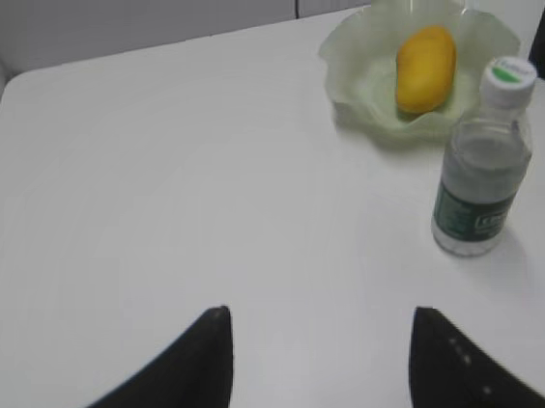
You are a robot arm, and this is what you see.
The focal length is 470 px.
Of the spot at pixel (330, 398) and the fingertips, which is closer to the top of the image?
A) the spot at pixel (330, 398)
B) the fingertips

B

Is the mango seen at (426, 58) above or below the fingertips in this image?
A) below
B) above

B

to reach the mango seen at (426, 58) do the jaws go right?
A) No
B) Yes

B

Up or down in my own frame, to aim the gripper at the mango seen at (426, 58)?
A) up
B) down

A

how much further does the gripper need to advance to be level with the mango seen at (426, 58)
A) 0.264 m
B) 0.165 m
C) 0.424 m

C

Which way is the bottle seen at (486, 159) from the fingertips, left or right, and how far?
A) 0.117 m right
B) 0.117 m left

A

